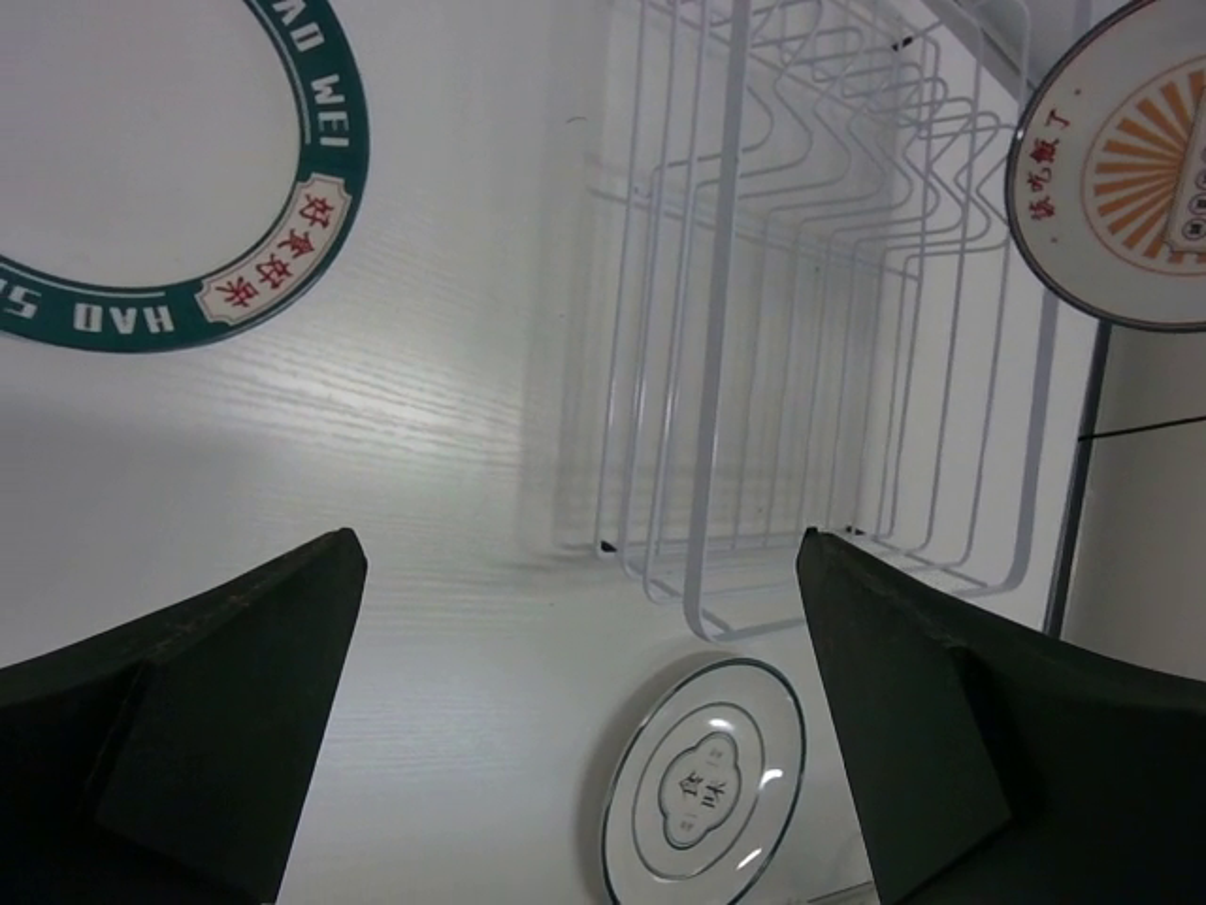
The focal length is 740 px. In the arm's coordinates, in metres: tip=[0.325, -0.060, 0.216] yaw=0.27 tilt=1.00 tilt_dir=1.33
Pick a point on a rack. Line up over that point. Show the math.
Rack: at (835, 334)
Where the gripper would land: (297, 480)
Error right in the image ≈ 0.368 m
Error up in the image ≈ 0.084 m
Image right, in the arm's axes = (cos(yaw), sin(yaw)) = (cos(0.27), sin(0.27)) = (0.964, 0.267)
Image up, in the arm's axes = (-sin(yaw), cos(yaw)) = (-0.267, 0.964)
Move = error right * image right + error up * image up = 0.368 * (0.964, 0.267) + 0.084 * (-0.267, 0.964) = (0.332, 0.179) m
New position = tip + move = (0.325, -0.060) + (0.332, 0.179) = (0.657, 0.119) m
Length of the move = sqrt(0.332^2 + 0.179^2) = 0.377 m
Lined up before the move (within 0.02 m)? 0.377 >= 0.02, so no
